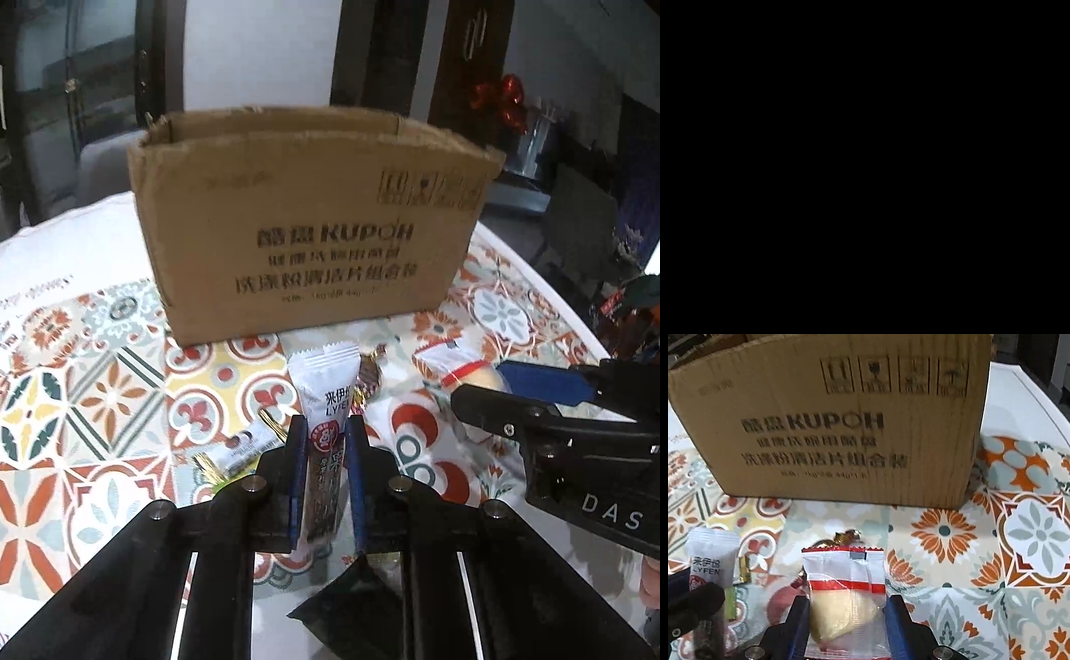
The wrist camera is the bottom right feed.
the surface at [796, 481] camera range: 222mm
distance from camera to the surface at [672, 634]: 85mm
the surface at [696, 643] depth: 123mm
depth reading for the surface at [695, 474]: 299mm
